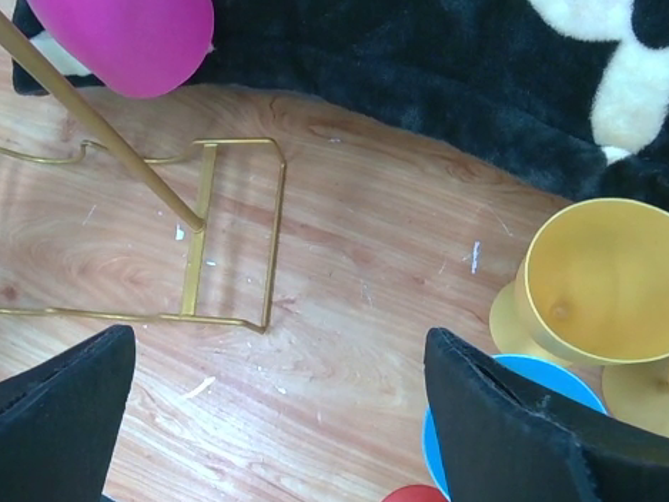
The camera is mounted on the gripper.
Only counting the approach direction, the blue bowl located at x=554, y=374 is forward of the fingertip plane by 5.0 cm.
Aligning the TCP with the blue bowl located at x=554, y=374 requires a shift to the right.
